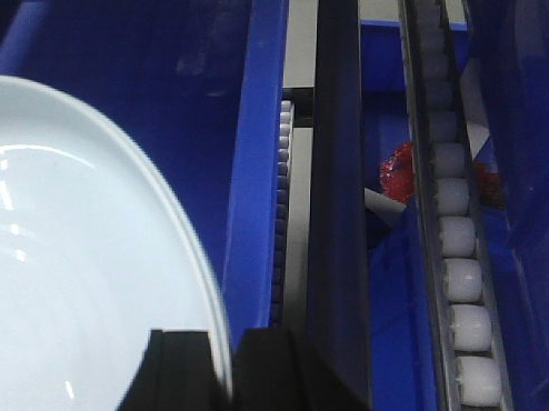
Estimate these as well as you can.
[request] Compute the depth of the rollers at 463,294 in camera coordinates. Reply in plain English.
[reply] The distance from the camera to the rollers at 463,294 is 39.0 cm.
[request] How wide should I open the fingers to get around the rollers at 463,294? Reply in plain English.
[reply] The real width of the rollers at 463,294 is roughly 2.5 cm.
[request] For this image, determine the depth of the plate at 12,294. Reply in plain English.
[reply] The photo places the plate at 12,294 at a depth of 17.0 cm.
